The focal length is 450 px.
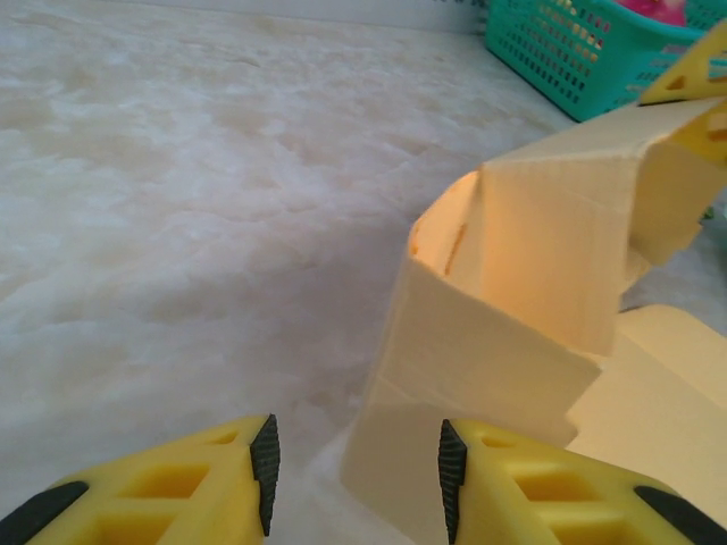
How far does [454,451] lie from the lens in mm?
82

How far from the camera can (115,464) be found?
2.70 inches

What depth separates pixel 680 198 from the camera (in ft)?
0.61

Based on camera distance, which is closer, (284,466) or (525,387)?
(525,387)

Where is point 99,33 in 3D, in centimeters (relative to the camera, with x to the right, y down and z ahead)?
(-20.8, -19.7, 35.8)

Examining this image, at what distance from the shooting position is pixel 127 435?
0.16 metres

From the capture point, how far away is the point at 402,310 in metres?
0.10

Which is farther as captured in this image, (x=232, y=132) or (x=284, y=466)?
(x=232, y=132)

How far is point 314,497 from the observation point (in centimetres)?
15.7

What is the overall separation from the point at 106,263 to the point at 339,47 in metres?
0.35

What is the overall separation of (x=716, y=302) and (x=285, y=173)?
0.30 meters

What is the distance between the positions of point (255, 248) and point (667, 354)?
0.764ft

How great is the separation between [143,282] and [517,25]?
48.4 centimetres

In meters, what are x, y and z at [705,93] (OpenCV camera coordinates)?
(0.124, -0.065, 0.156)

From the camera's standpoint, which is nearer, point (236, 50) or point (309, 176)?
point (309, 176)

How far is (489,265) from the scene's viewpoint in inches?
4.80

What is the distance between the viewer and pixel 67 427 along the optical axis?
0.15m
